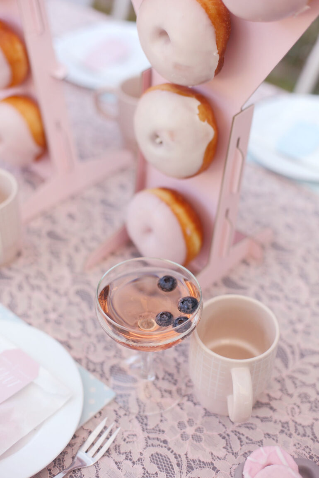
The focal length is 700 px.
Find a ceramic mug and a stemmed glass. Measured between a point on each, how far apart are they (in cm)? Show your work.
Ceramic mug: at (232, 354), depth ≈ 66.0 cm
Stemmed glass: at (148, 329), depth ≈ 61.7 cm
Difference in the image plane ≈ 8.4 cm
Depth difference = 66.0 - 61.7 = 4.3 cm
Total distance = sqrt(difference in the image plane^2 + depth difference^2) = sqrt(8.4^2 + 4.3^2) = 9.4 cm
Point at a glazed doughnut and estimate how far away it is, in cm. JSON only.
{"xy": [176, 130], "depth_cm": 65.2}
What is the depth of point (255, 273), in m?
0.793
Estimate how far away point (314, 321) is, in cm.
73.5
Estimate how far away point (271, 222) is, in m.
0.869
